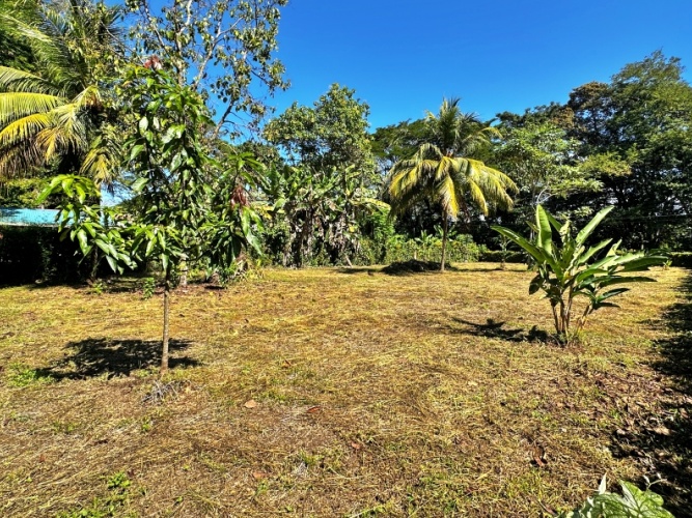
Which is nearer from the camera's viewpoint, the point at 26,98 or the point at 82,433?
the point at 82,433

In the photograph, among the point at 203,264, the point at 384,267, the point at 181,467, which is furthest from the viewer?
the point at 384,267

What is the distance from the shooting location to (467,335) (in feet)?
14.9

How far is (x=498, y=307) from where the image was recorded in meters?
6.24

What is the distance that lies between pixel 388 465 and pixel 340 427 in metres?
0.48

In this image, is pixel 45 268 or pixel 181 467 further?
pixel 45 268

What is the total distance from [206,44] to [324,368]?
24.4 ft

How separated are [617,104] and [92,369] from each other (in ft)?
86.6

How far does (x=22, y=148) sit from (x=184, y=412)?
871 centimetres

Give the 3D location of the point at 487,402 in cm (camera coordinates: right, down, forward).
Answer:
(104, 106, 277)

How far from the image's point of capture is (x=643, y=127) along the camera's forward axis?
739 inches

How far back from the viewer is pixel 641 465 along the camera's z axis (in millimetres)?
1997

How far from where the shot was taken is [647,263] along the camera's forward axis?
3.47 m

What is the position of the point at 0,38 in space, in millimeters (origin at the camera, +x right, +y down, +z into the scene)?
(-11088, -7067, 11788)

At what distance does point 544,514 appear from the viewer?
66.8 inches

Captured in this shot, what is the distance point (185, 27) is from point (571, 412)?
8928 millimetres

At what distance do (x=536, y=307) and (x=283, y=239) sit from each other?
9037 millimetres

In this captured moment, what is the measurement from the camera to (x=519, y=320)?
5228 millimetres

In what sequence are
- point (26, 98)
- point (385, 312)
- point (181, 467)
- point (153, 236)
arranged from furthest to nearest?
point (26, 98) > point (385, 312) > point (153, 236) > point (181, 467)

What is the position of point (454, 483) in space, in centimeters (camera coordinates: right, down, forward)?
(56, 115, 192)

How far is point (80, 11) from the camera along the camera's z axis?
7.54 metres

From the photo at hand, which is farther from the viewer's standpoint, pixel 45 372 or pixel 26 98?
pixel 26 98

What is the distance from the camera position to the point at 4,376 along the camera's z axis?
10.5ft
